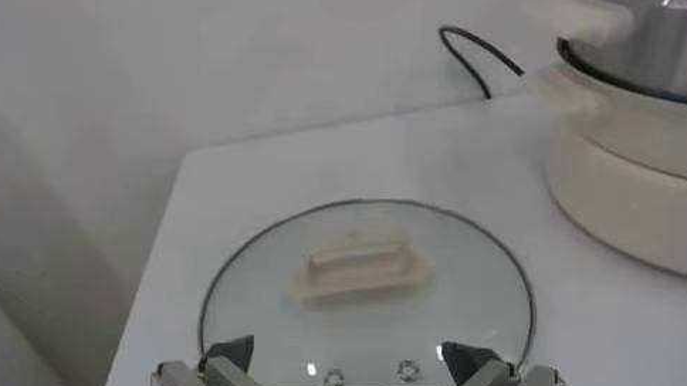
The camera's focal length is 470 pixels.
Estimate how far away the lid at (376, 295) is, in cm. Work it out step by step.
Real span ~ 28.5 cm
Edges: (207, 295), (531, 295)
Apparent span = 531 - 207 = 324 px
Depth = focal length * real span / apparent span = 470 * 28.5 / 324 = 41.3 cm
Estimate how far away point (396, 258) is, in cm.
37.8
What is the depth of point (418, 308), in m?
0.387
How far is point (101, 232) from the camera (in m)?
0.751
